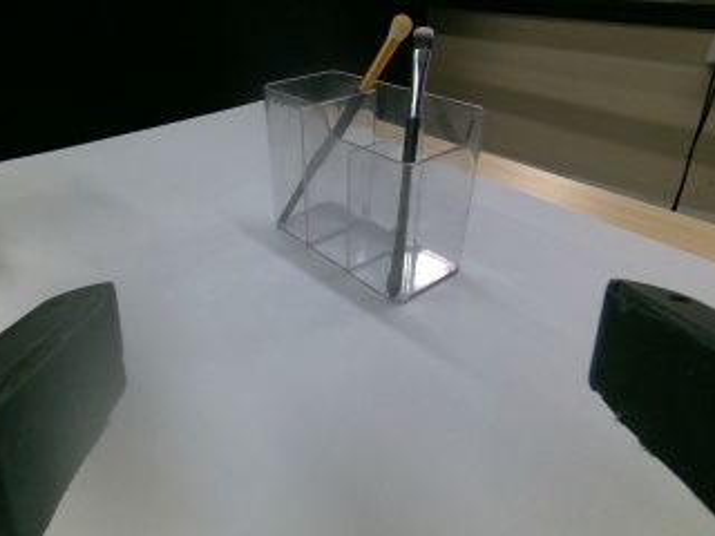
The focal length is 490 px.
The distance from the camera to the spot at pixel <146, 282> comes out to 29.3 cm.
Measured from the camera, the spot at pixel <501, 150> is 161.1 cm away.
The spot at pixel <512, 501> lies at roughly 18.5 cm from the camera.
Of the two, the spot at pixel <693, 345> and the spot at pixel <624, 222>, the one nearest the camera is the spot at pixel <693, 345>.
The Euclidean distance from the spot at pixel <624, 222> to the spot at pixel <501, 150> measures 127.1 cm.
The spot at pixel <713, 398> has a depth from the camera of 7.3 cm.
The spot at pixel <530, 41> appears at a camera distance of 140.7 cm.
